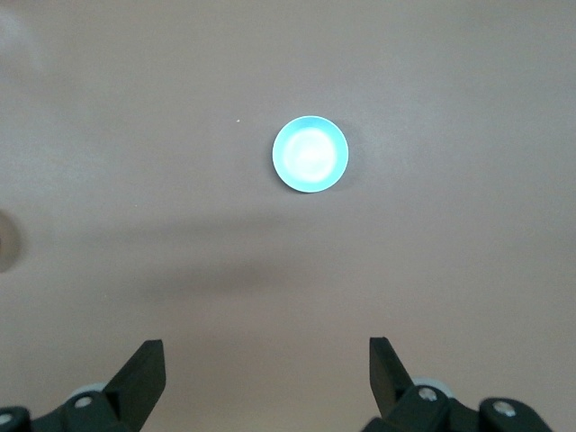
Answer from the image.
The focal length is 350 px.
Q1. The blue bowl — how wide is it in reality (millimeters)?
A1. 123 millimetres

